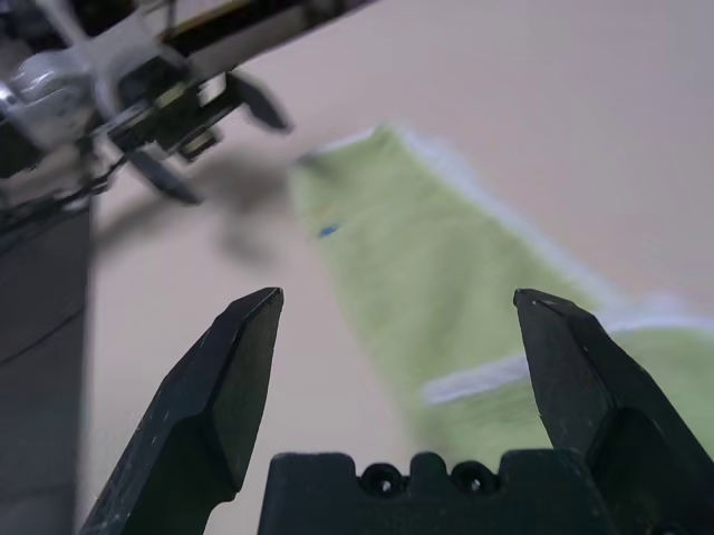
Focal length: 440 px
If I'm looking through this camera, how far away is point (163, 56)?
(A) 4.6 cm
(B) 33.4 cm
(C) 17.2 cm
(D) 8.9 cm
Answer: B
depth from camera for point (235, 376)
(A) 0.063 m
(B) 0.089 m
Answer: B
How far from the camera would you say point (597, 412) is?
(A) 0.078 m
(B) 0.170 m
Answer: A
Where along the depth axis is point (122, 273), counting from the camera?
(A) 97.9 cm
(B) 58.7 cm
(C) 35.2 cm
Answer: C
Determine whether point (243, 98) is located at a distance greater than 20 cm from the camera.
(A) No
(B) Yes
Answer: B
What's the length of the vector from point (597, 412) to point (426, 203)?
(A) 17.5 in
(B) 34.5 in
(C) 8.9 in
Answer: C
